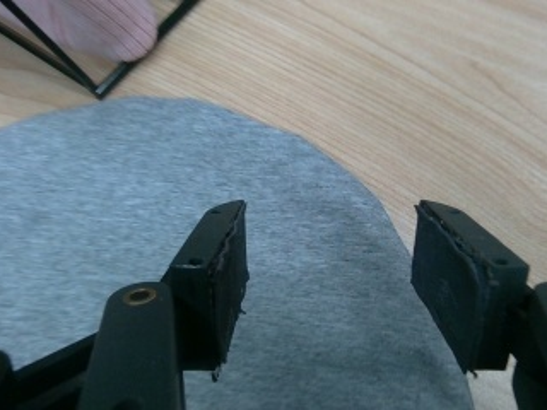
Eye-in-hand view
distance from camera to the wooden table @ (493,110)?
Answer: Estimated at 0.150 m.
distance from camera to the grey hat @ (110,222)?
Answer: Estimated at 0.142 m.
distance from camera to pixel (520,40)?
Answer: Estimated at 0.160 m.
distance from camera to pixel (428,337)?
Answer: Estimated at 0.117 m.
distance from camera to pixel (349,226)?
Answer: Estimated at 0.131 m.
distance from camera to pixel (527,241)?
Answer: Estimated at 0.131 m.
